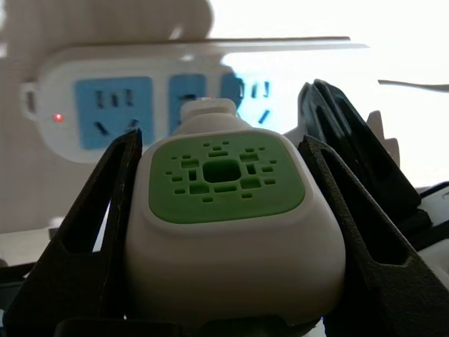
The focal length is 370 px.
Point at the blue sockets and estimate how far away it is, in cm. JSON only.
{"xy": [112, 111], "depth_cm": 20.0}
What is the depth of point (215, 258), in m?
0.071
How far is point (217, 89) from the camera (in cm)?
20.6
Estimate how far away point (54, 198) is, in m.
0.222
